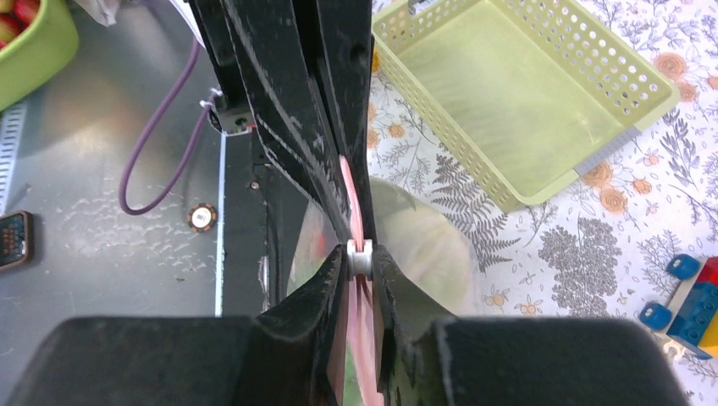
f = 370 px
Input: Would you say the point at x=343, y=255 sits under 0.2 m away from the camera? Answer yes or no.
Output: Yes
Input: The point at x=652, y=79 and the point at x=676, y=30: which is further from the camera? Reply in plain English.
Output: Of the point at x=652, y=79 and the point at x=676, y=30, the more remote from the camera is the point at x=676, y=30.
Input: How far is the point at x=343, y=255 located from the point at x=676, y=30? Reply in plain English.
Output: The 3D distance between the point at x=343, y=255 and the point at x=676, y=30 comes to 0.607 m.
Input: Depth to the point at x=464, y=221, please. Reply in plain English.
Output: The camera is separated from the point at x=464, y=221 by 0.448 m.
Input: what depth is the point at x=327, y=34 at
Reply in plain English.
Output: Relative to the camera, the point at x=327, y=34 sits at a depth of 0.128 m.
